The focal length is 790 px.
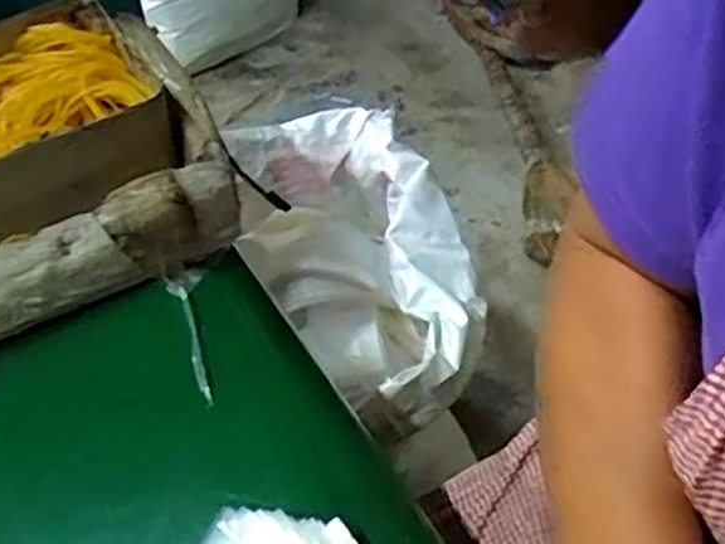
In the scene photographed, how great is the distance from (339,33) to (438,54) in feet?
0.719

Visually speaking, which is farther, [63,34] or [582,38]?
[582,38]

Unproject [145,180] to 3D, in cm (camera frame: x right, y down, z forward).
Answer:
(-10.3, -4.3, 36.9)

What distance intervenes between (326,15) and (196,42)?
30.1 cm

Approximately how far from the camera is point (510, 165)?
1.366m

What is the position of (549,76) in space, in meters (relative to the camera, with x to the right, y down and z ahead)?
(0.344, -0.361, 1.470)

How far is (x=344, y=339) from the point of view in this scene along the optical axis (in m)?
0.730

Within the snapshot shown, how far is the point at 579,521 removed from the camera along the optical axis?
28.6cm

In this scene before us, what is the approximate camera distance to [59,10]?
0.412 m

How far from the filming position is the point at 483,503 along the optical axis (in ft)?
1.556

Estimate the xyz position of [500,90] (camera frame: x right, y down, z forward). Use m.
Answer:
(0.254, -0.336, 1.469)

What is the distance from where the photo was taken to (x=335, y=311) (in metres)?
0.741

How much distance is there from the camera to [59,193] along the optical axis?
37.6 centimetres

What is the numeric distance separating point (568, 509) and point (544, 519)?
0.553 ft

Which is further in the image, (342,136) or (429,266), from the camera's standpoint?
(342,136)

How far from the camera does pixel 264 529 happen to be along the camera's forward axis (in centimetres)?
29.8

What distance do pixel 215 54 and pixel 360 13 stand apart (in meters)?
0.320

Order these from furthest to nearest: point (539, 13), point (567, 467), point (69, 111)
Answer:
point (539, 13), point (69, 111), point (567, 467)

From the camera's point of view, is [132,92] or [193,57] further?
[193,57]

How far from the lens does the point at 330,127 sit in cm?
75.1

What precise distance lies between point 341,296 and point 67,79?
405 millimetres

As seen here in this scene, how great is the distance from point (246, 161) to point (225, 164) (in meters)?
0.337

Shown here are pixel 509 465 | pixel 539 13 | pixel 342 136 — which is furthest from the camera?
pixel 539 13
